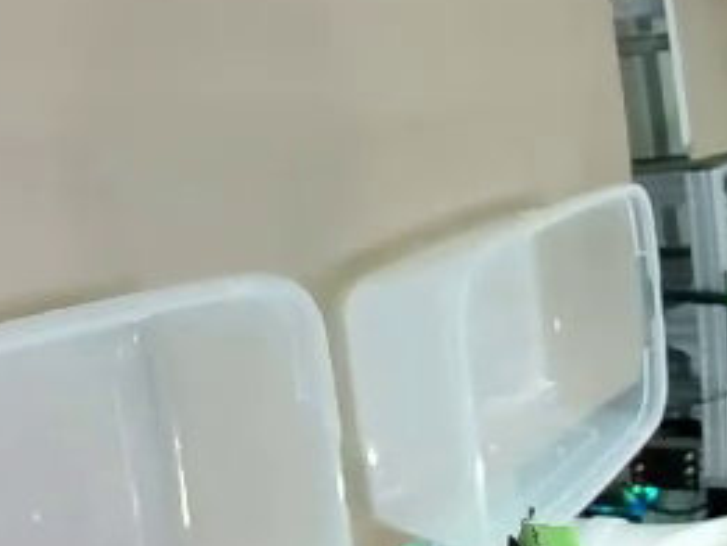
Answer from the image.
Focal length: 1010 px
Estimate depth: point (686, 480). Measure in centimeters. ~194.6 centimeters
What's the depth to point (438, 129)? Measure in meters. ~0.756 meters
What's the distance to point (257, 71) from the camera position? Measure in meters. ~0.593 meters
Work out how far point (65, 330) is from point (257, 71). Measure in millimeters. ~214 millimeters
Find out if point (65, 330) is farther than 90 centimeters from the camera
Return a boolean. false
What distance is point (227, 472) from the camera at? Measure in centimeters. ~56.5 centimeters
